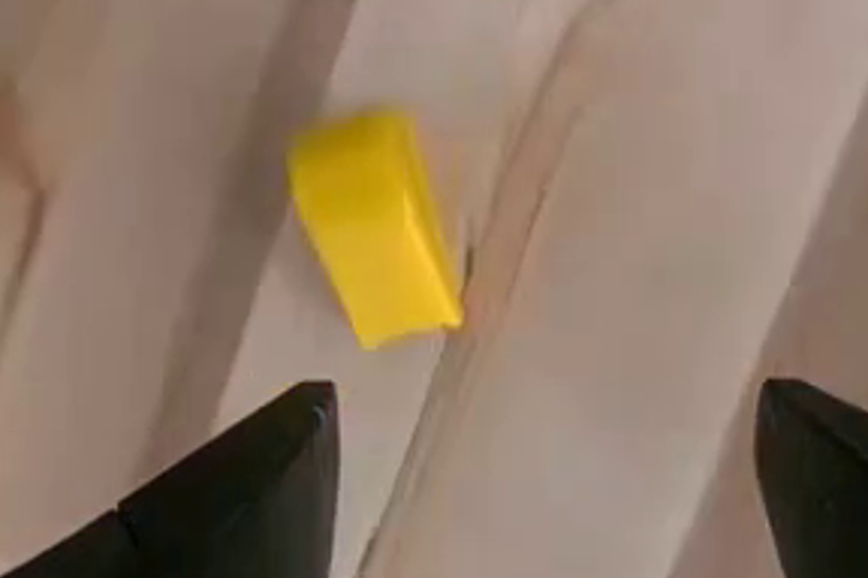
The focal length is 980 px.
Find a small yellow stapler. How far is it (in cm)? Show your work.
Position in the image: (375, 230)
Edges: (335, 118), (422, 333)
Size in the image = √((422 − 335)² + (333 − 118)²) = 232 px
True size ≈ 4.0 cm
Depth = focal length × true size / size in the image = 980 × 4.0 / 232 = 16.9 cm
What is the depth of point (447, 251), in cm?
17.6
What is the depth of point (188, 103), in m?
0.18
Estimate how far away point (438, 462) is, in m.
0.18
